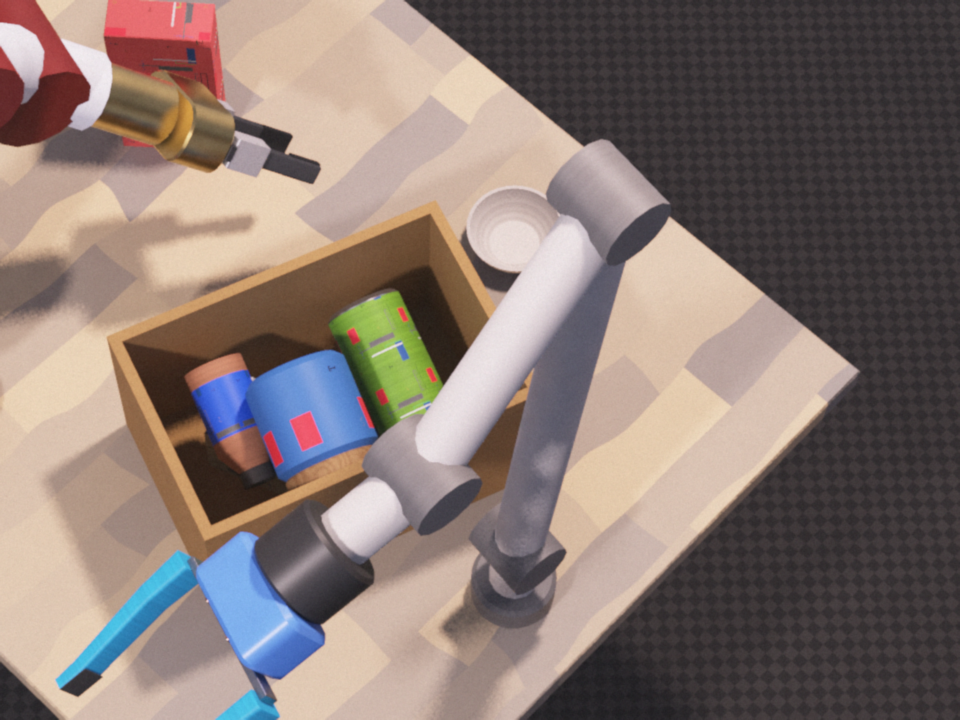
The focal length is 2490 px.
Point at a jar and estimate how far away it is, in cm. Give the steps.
Pixel: (311, 417)
Opposite edges: (288, 362), (333, 471)
Apparent size = sqrt((333 - 288)^2 + (471 - 362)^2) = 118 px
True size: about 9.5 cm
Depth = focal length * true size / apparent size = 2490 * 9.5 / 118 = 200.5 cm
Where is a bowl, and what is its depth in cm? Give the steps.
Pixel: (509, 226)
Opposite edges: (483, 259), (531, 188)
Apparent size = sqrt((531 - 483)^2 + (259 - 188)^2) = 86 px
True size: about 8.0 cm
Depth = focal length * true size / apparent size = 2490 * 8.0 / 86 = 231.6 cm
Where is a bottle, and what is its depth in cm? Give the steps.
Pixel: (231, 418)
Opposite edges: (211, 361), (261, 484)
Apparent size = sqrt((261 - 211)^2 + (484 - 361)^2) = 133 px
True size: about 11.0 cm
Depth = focal length * true size / apparent size = 2490 * 11.0 / 133 = 205.9 cm
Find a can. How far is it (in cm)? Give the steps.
Pixel: (386, 357)
Opposite edges: (352, 375), (422, 342)
Apparent size = sqrt((422 - 352)^2 + (375 - 342)^2) = 77 px
True size: about 6.5 cm
Depth = focal length * true size / apparent size = 2490 * 6.5 / 77 = 210.2 cm
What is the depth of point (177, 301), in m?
2.244
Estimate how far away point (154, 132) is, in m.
2.054
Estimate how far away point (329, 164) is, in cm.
231.2
